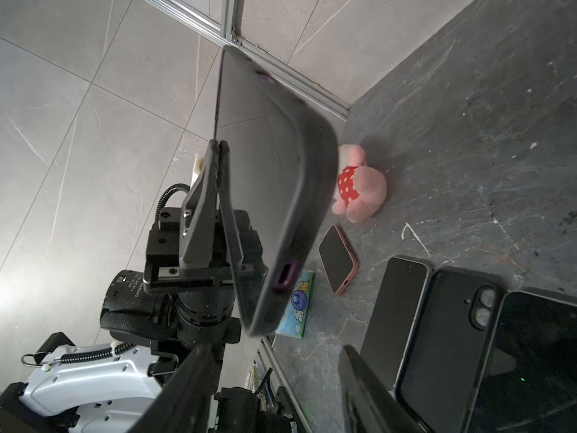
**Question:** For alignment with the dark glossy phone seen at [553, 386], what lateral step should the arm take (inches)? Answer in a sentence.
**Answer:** Centering the tool tip on the dark glossy phone seen at [553, 386] calls for a sideways translation of 7.7 inches to the right.

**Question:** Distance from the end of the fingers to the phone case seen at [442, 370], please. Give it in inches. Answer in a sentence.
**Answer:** The distance from the fingertips to the phone case seen at [442, 370] is 9.4 inches.

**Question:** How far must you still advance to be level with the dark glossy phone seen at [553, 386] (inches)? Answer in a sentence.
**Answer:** Along where the gripper points, the separation between its tips and the dark glossy phone seen at [553, 386] is 1.7 inches.

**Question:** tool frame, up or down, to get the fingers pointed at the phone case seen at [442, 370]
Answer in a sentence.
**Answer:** For pointing at the phone case seen at [442, 370], the required vertical shift in the tool frame is down.

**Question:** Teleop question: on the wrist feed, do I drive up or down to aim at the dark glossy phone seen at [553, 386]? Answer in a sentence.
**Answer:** In image space, the end effector points at the dark glossy phone seen at [553, 386] after moving down.

